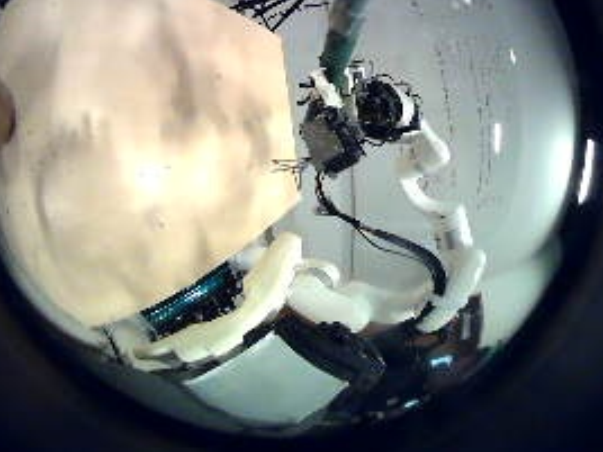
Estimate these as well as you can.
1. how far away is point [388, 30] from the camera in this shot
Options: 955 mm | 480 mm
480 mm
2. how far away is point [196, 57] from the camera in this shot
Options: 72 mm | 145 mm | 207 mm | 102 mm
207 mm
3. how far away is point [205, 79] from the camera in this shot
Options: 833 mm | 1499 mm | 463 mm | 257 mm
257 mm
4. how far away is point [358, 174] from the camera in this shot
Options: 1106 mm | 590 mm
1106 mm
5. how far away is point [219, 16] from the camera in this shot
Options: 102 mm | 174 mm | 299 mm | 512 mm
174 mm
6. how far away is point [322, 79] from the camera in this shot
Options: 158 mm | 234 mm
158 mm
